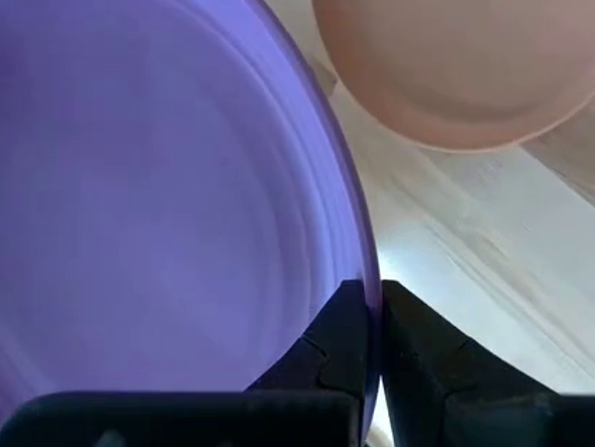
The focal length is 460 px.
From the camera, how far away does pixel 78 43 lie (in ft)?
0.456

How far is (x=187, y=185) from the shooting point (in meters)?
0.140

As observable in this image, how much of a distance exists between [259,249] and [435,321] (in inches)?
2.56

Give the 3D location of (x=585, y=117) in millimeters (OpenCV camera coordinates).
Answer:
(137, -51, 207)

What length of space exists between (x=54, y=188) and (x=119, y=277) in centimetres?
3.8

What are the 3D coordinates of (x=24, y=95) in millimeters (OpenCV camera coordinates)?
(-88, -41, 155)

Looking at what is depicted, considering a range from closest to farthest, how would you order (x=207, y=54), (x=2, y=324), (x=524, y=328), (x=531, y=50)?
(x=207, y=54), (x=2, y=324), (x=531, y=50), (x=524, y=328)

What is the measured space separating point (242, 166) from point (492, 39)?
0.555ft

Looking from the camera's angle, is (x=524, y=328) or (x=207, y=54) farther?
(x=524, y=328)

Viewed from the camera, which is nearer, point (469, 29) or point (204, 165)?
point (204, 165)

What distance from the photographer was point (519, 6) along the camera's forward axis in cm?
21.1

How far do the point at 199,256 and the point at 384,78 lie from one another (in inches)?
7.32

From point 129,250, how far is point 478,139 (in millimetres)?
181

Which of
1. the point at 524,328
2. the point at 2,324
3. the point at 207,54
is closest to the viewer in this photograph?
the point at 207,54

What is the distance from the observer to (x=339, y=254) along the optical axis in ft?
0.374

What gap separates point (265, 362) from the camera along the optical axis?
0.460 ft

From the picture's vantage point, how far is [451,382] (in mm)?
60

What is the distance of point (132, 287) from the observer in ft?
0.528

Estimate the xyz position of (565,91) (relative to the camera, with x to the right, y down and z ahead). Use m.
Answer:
(0.126, -0.062, 0.205)

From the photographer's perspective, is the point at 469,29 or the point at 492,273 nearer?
the point at 469,29

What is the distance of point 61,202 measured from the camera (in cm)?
16.4

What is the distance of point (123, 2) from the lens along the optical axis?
12.7cm

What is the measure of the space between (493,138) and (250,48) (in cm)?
16.7
